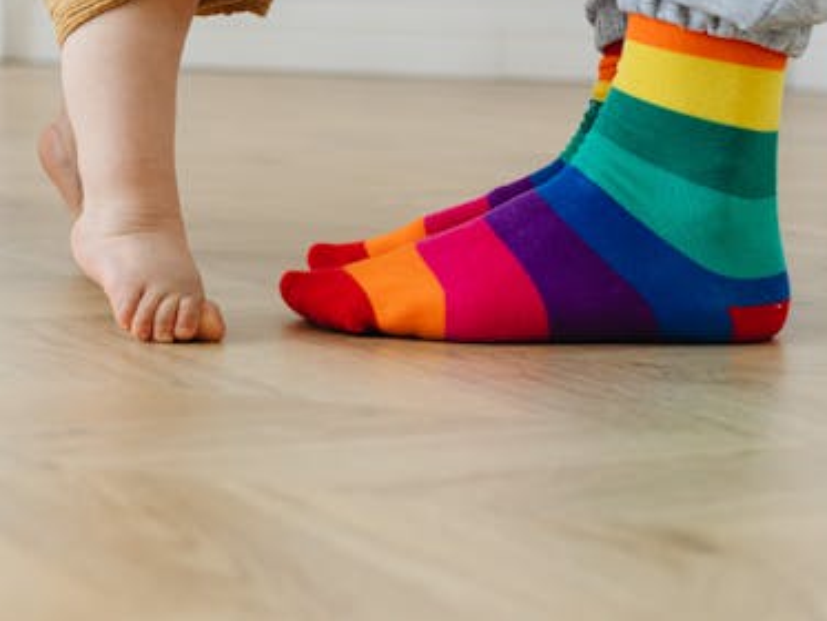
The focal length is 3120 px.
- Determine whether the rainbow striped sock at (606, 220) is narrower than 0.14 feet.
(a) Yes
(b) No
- (b) No
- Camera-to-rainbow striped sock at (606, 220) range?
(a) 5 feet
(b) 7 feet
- (a) 5 feet
